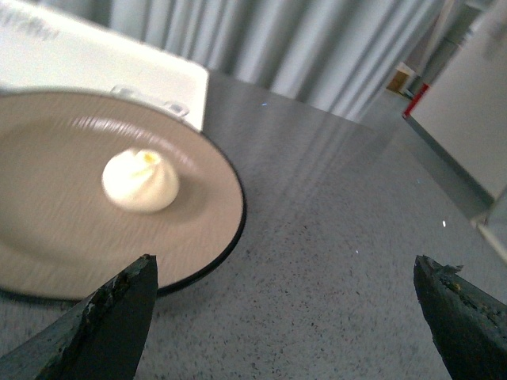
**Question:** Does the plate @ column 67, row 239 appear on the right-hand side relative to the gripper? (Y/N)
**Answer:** N.

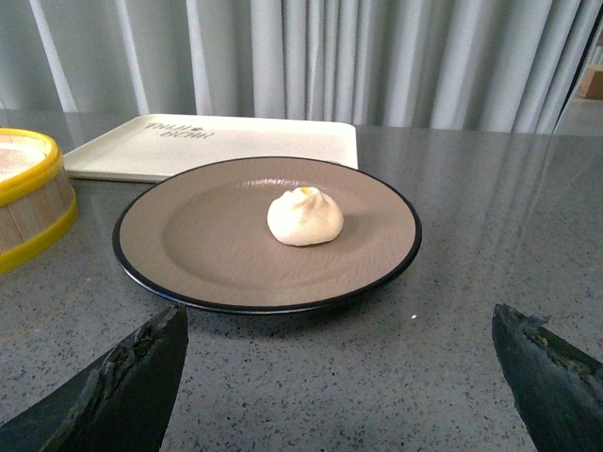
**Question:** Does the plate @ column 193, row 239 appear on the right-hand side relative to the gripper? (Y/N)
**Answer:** N.

